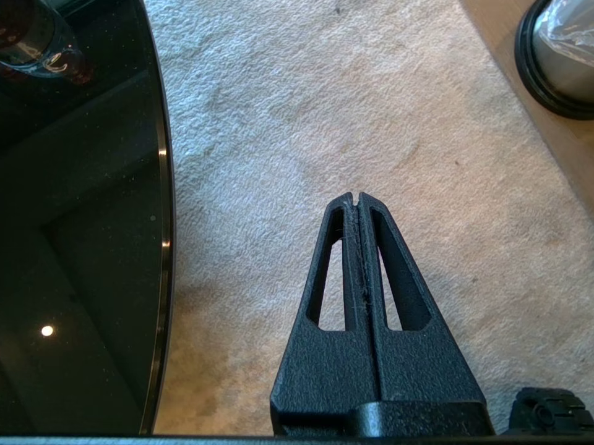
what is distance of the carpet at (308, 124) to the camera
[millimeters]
Approx. 659 mm

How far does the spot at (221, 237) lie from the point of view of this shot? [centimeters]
Approx. 65.8 cm

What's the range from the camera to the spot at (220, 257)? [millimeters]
Approx. 656 mm

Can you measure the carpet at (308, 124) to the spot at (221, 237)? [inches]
Approx. 9.0 in

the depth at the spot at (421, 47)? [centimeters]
Approx. 65.6 cm

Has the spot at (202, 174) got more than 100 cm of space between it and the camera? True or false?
False

